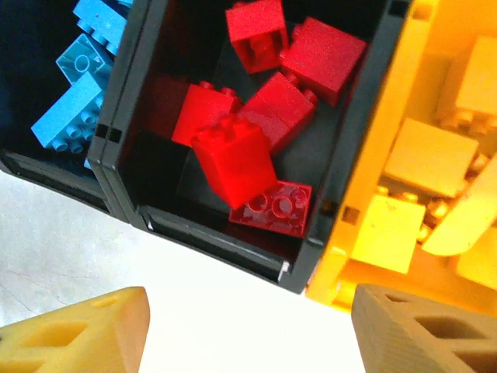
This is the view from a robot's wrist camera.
Question: Left or right of the gripper: the red lego seen at x=323, y=56? Format: JSON
Answer: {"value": "right"}

Question: lateral delta fingertips to the yellow brick seen at x=430, y=158
Report lengths in cm. Roughly is fine. Format: JSON Positive means right.
Answer: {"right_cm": 10}

Question: Robot: what's my move to the blue lego seen at x=67, y=124 in my own frame, on all axes (cm)? Roughly is fine. Format: JSON Use signs: + is right and down and forward.
Answer: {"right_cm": -13, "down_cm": -2, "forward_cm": 15}

Question: distance from camera to the yellow brick seen at x=430, y=158 (cm)? Roughly is fine. Format: JSON
Answer: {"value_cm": 16}

